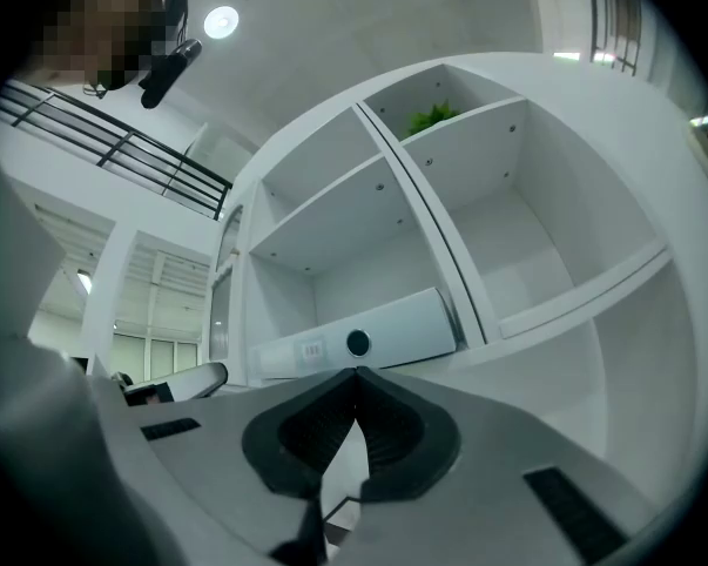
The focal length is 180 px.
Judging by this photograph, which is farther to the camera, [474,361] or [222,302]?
[222,302]

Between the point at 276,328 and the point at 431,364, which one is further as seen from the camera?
the point at 276,328

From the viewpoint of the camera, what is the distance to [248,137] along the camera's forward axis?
2.41 metres

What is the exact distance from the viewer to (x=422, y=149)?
0.808 ft

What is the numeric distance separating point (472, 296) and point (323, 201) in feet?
0.99

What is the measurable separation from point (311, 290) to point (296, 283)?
63 mm

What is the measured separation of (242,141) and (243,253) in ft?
12.05

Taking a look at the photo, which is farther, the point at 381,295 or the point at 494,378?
the point at 381,295

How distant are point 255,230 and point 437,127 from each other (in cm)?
49.2

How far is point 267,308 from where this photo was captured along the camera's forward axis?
16.23 inches

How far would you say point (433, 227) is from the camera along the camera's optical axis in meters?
0.18

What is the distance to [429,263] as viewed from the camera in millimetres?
408

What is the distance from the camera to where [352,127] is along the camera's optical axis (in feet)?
1.40

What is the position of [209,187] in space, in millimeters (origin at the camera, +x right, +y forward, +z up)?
(-1893, 1765, 1242)

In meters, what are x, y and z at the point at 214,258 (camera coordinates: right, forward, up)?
(-0.520, 0.558, 0.087)

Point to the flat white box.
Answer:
(366,332)

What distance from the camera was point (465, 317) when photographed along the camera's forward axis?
0.15m

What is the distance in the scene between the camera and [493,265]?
1.072 ft
